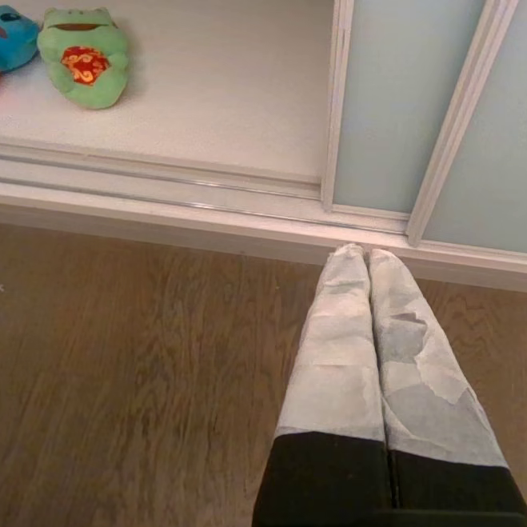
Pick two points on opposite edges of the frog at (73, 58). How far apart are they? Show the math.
Actual size ~ 13.2 cm
Opposite edges: (42, 59), (128, 57)
Apparent size = sqrt((128 - 42)**2 + (59 - 57)**2) = 86 px
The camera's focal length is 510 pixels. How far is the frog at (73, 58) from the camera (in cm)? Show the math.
Depth = focal length * actual size / apparent size = 510 * 13.2 / 86 = 78.3 cm
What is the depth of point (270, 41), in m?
0.924
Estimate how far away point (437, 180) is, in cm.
62.8
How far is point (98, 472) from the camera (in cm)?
68.7
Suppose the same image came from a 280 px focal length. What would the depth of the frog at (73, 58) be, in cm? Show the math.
Depth = focal length * actual size / apparent size = 280 * 13.2 / 86 = 43.0 cm
